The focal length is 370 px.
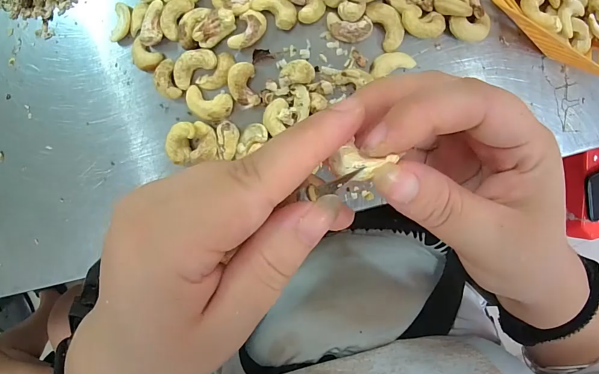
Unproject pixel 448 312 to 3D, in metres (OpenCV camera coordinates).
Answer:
(0.118, 0.100, 0.266)

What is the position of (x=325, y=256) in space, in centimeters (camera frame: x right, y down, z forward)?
(2.2, 6.0, 31.7)

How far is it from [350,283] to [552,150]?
0.201m

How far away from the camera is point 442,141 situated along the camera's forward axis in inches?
5.60

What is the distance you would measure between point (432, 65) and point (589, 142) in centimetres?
14.2

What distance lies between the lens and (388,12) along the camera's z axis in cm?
18.6

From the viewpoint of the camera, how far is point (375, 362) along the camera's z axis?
0.651ft

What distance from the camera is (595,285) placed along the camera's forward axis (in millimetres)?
161

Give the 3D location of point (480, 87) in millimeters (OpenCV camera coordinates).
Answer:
(56, -32, 103)

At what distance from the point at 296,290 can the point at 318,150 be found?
0.203 metres

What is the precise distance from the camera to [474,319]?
0.884 feet

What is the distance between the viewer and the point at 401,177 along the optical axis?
112mm

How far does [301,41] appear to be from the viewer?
0.661ft

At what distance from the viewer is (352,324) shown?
25.4cm

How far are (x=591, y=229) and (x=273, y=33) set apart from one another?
0.567 m

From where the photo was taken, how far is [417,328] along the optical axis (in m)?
0.249
